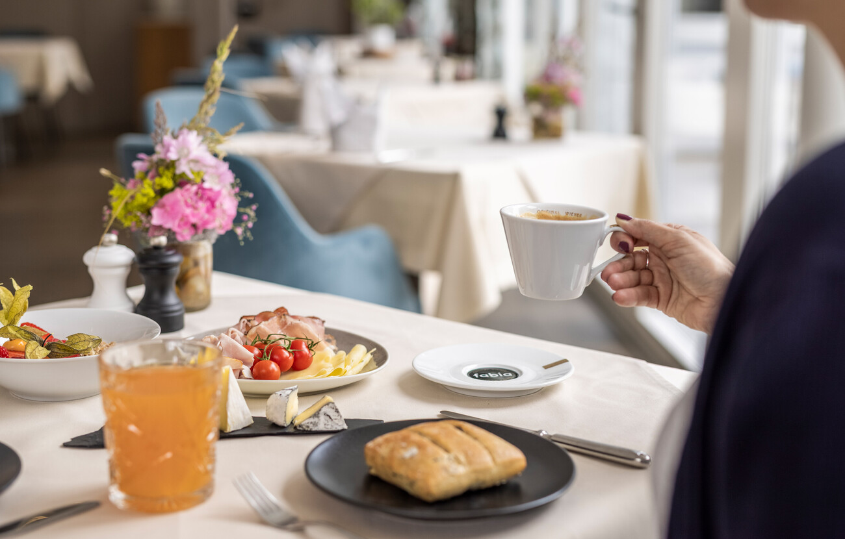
> Edge to edge, how wide is the glass tumbler?
(A) 4 centimetres
(B) 8 centimetres
B
> Give the true size of the black round plate at pixel 394,500 along its longest axis.
(A) 19 centimetres
(B) 9 centimetres
A
> How long does the glass tumbler measure from end to end?
(A) 6 centimetres
(B) 12 centimetres
(C) 3 centimetres
B
